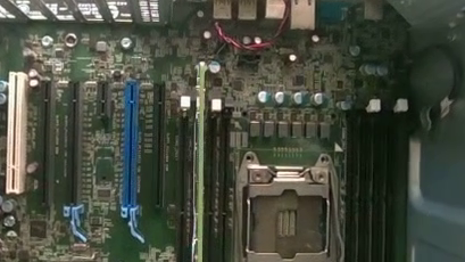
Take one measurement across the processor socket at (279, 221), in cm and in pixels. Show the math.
Physical size ~ 7.7 cm
Opposite edges: (236, 221), (339, 223)
Size in the image = sqrt((339 - 236)**2 + (223 - 221)**2) = 103 px
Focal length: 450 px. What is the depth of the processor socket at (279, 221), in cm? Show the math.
Distance from the camera = focal length * physical size / size in the image = 450 * 7.7 / 103 = 33.6 cm
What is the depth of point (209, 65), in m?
0.327
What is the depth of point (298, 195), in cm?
33.0
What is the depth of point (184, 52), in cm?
33.3
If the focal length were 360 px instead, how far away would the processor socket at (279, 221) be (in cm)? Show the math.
Distance from the camera = focal length * physical size / size in the image = 360 * 7.7 / 103 = 26.9 cm
